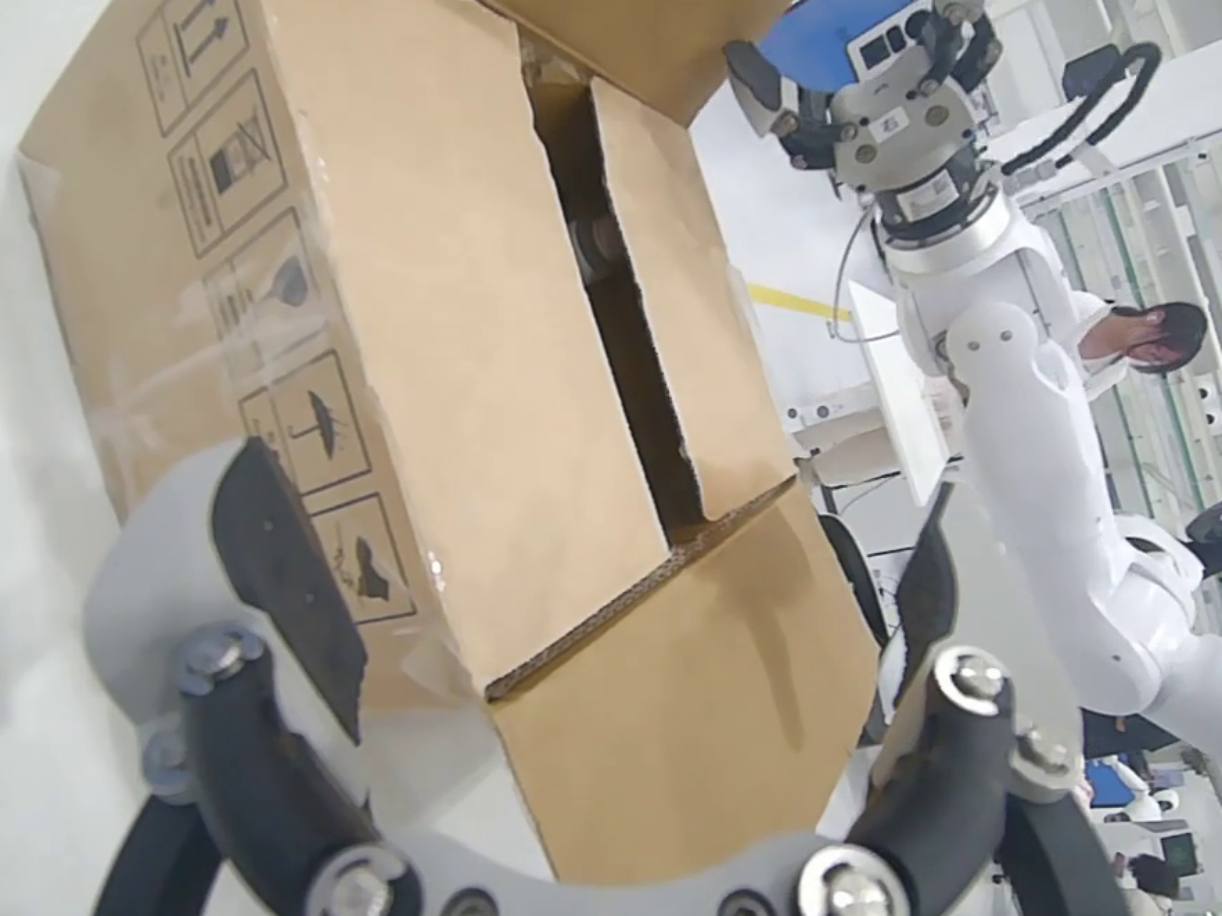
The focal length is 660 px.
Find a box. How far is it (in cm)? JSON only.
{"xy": [319, 168], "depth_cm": 17.0}
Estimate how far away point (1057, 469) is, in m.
0.433
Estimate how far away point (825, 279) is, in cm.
437.0
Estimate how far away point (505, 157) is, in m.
0.234
